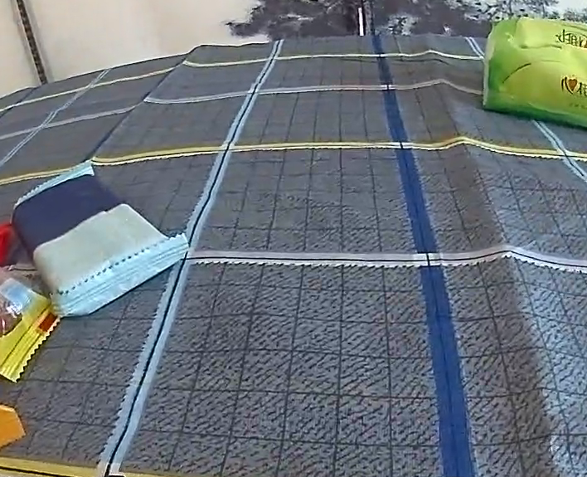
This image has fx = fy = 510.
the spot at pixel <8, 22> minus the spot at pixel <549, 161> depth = 40.2 centimeters
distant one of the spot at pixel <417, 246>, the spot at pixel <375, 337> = the spot at pixel <417, 246>
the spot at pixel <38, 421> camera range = 15.6 centimeters
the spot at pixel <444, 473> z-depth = 12.8 centimeters
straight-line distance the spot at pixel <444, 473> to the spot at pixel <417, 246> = 10.6 centimeters
